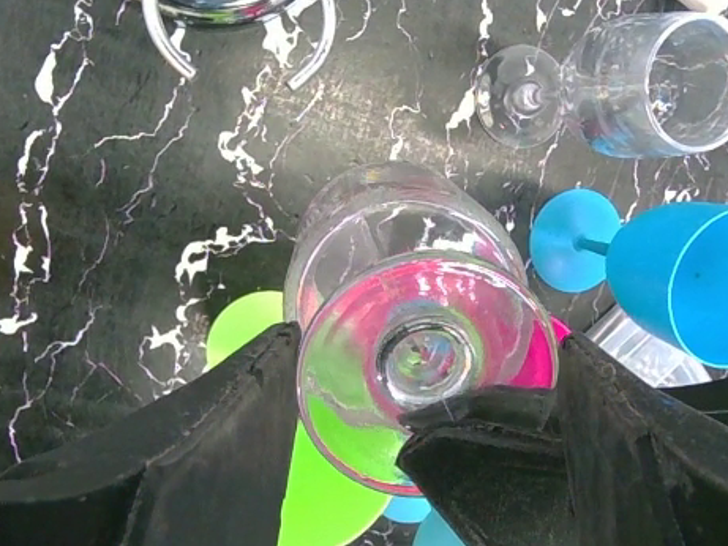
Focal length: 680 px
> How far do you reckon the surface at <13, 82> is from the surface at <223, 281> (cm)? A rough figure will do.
About 16 cm, straight-line.
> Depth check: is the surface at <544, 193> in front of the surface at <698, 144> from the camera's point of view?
no
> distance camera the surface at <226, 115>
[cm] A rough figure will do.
That's 41 cm.
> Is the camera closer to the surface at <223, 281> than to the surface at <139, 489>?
no
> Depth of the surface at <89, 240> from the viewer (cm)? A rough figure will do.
That's 41 cm.
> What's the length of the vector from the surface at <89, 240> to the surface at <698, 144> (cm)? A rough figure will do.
My estimate is 33 cm.
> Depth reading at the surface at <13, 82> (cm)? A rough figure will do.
Estimated at 38 cm.
